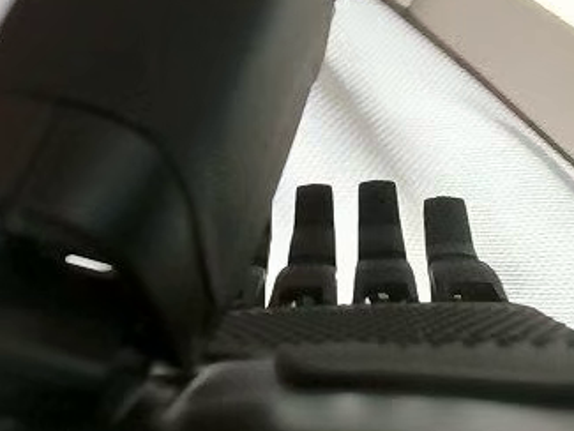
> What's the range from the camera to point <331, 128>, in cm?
31.5 cm.
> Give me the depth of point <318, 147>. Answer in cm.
31.1 cm.
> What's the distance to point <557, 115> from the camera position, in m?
0.414 m.
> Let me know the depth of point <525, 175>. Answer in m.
0.336 m.
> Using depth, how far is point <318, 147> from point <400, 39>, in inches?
4.1 in.
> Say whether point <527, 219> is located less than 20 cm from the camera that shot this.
No.
